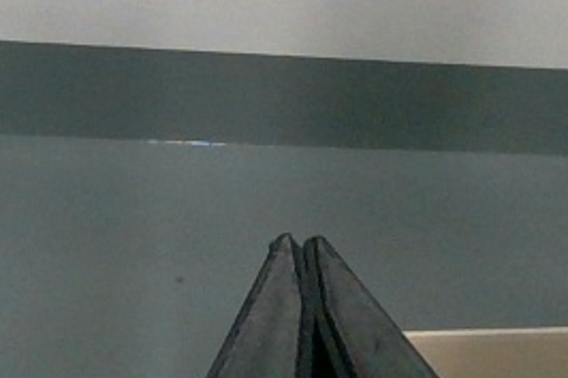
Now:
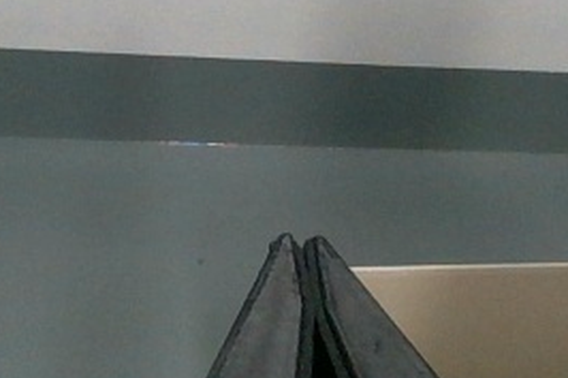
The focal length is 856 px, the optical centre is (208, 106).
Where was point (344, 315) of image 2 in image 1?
on the gripper
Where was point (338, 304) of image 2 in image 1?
on the gripper
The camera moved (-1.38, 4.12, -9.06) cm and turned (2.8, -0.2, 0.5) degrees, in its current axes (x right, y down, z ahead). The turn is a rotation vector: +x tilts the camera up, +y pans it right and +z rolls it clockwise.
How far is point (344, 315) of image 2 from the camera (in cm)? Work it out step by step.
Match in image 1: it moves with the camera, so can't triangulate
Depth by eye ≈ 8.4 cm
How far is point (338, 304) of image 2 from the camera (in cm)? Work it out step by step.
Match in image 1: it moves with the camera, so can't triangulate
Depth by eye ≈ 8.6 cm
